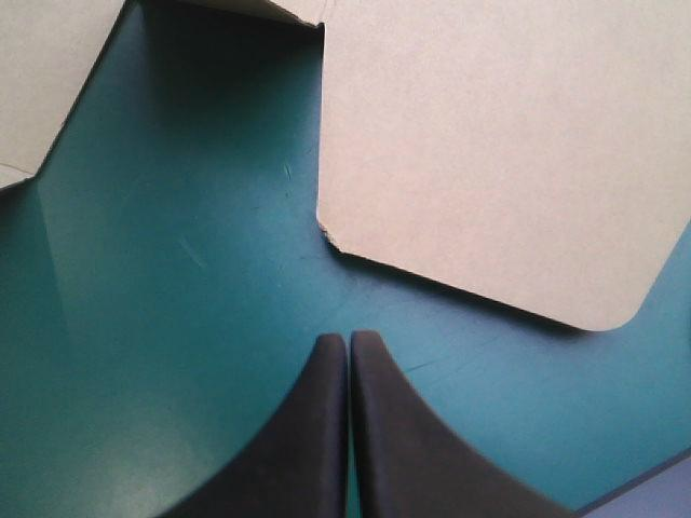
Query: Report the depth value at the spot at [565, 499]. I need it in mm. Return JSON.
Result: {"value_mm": 194}
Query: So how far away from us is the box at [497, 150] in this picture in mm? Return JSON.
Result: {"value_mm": 229}
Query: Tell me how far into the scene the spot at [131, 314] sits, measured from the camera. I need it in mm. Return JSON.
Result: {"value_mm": 216}
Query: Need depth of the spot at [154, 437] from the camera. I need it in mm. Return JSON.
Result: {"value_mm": 204}
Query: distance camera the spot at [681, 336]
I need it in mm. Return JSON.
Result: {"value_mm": 207}
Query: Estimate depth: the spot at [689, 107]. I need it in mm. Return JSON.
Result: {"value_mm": 231}
